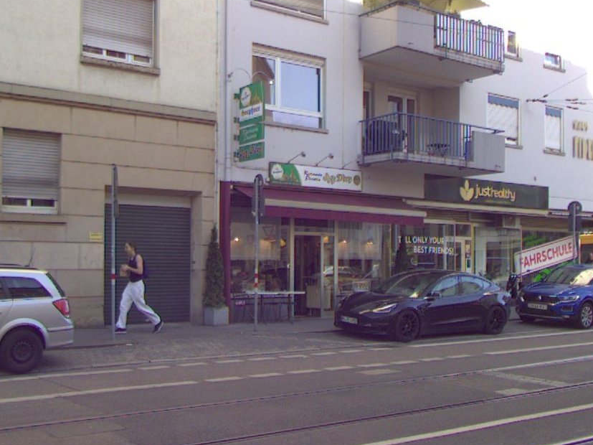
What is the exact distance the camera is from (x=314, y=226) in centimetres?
2289

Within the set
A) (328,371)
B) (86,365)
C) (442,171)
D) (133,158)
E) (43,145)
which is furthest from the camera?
(442,171)

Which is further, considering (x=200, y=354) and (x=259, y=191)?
(x=259, y=191)

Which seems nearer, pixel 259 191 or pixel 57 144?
pixel 57 144

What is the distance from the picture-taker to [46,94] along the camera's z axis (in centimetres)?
1413

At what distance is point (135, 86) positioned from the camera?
15434 mm

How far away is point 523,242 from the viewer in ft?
86.6

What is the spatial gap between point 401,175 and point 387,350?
9.09 m

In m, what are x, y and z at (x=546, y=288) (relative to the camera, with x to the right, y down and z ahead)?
(6.30, 1.64, 18.38)

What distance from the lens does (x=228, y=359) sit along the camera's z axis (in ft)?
35.8

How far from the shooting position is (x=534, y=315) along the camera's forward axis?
64.3 ft

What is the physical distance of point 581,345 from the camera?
12663 mm

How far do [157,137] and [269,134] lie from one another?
311 centimetres

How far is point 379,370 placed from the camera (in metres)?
9.45

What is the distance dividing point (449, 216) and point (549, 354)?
1161 centimetres

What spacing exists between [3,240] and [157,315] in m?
3.38

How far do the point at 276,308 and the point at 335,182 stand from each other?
141 inches

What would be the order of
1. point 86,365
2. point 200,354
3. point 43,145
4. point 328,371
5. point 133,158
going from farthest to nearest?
point 133,158 > point 43,145 > point 200,354 > point 86,365 > point 328,371

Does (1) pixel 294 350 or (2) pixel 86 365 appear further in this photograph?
(1) pixel 294 350

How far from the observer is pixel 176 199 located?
644 inches

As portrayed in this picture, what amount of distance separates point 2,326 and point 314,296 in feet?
35.7

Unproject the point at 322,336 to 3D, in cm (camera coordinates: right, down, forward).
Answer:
(50, 218, 1412)

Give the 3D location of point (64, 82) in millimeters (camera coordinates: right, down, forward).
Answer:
(-4834, -2798, 14448)
